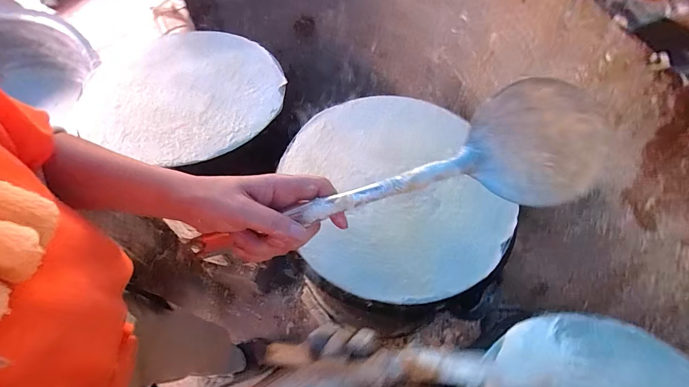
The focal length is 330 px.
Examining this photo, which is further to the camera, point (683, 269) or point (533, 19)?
point (533, 19)

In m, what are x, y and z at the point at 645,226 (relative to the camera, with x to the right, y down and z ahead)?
(0.527, 0.057, 0.577)

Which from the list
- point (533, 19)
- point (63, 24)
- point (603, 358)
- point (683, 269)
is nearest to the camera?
point (603, 358)

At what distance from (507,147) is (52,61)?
1.171 meters

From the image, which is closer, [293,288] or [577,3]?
[577,3]

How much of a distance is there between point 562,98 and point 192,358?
844 millimetres

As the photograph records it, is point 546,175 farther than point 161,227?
No

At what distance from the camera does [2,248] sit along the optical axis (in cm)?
16.7

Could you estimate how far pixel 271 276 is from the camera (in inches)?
50.51

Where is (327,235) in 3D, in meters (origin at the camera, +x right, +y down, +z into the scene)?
(-0.025, 0.061, 0.481)

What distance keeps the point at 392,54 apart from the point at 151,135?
2.684 feet

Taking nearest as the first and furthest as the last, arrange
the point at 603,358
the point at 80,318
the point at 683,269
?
the point at 80,318
the point at 603,358
the point at 683,269

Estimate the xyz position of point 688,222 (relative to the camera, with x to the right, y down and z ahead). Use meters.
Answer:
(0.533, 0.045, 0.511)

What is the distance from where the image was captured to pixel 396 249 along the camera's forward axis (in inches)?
18.54

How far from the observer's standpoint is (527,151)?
26.4cm

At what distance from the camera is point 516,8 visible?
2.369ft

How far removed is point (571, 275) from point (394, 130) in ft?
1.961

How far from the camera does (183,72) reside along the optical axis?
0.653m

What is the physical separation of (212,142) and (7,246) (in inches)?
16.66

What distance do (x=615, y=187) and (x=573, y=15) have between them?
1.036ft

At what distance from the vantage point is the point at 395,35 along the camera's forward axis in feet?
3.454

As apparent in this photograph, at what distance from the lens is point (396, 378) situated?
0.320 metres

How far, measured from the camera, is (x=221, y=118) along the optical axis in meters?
0.591
